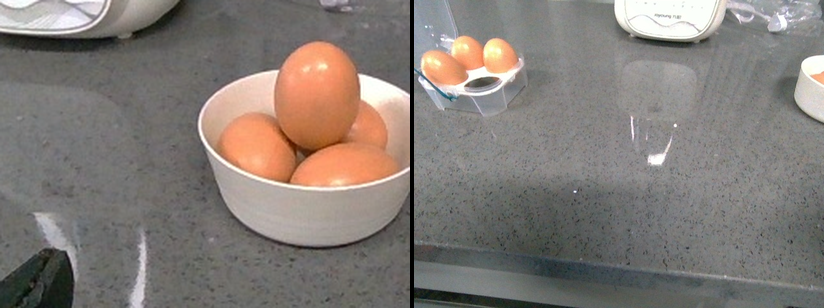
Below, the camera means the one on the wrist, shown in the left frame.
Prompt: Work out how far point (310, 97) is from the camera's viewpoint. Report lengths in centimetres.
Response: It's about 29.6 cm away.

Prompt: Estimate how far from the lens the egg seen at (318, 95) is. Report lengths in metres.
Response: Roughly 0.295 m from the viewpoint.

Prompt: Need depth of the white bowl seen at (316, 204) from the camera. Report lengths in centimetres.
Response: Depth: 28.2 cm.

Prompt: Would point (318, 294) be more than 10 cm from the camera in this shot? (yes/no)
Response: Yes

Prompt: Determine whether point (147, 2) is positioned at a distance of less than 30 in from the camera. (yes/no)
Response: Yes

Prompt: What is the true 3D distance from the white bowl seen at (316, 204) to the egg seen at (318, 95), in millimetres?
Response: Estimated: 52 mm.

